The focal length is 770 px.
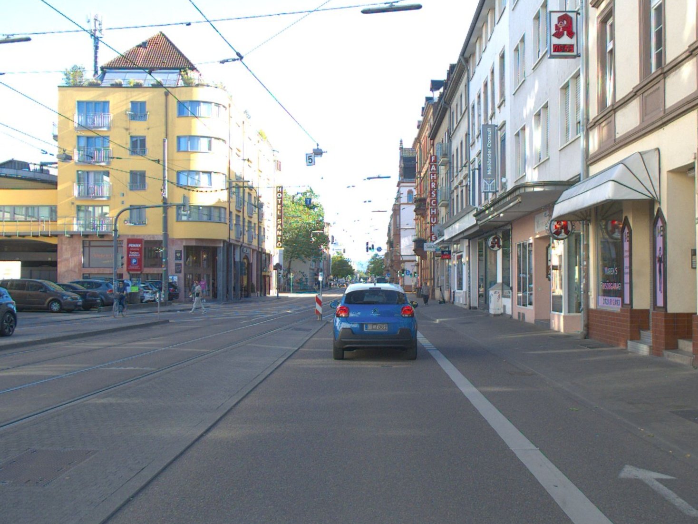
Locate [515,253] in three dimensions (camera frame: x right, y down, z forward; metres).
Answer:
(6.28, -0.30, 28.75)

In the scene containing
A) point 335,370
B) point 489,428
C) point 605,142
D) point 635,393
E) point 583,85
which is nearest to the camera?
point 489,428

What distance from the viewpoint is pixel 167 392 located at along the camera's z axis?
1063 centimetres

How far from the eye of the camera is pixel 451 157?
51684 millimetres

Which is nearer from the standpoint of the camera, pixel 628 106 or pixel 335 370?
pixel 335 370

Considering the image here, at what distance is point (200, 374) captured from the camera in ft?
41.4

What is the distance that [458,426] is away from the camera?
817 cm

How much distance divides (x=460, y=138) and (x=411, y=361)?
109ft

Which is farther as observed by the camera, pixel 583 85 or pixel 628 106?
pixel 583 85

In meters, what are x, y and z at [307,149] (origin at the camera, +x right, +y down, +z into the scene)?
(-1.40, -3.64, 26.26)

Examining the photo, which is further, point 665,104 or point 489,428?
point 665,104

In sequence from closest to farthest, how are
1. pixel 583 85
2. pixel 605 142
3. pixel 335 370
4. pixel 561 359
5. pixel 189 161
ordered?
pixel 335 370, pixel 561 359, pixel 605 142, pixel 583 85, pixel 189 161

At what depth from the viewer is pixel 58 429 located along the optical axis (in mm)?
7936

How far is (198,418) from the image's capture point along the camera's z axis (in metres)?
8.66

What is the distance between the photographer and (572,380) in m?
11.9

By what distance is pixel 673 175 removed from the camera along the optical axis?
44.7ft

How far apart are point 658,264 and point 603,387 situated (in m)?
4.03

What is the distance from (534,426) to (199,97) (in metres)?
59.6

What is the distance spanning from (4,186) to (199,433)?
69465 mm

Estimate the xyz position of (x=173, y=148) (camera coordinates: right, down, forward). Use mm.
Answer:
(-14485, -8950, 64433)

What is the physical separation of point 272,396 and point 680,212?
25.5 ft

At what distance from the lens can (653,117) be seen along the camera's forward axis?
14318 millimetres

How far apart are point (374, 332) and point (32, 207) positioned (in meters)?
58.0
